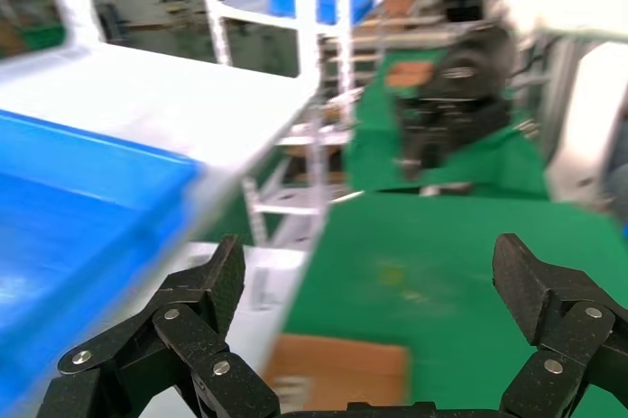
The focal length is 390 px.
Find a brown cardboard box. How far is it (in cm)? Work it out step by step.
Position in the image: (327, 373)
Endpoints: (265, 373), (407, 373)
Span in pixels = 407 − 265 = 142 px
Physical span ≈ 19.3 cm
Depth = focal length × physical span / span in pixels = 390 × 19.3 / 142 = 53.0 cm
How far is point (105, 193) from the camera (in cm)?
39.7
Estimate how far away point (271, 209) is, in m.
1.684
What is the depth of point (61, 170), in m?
0.396
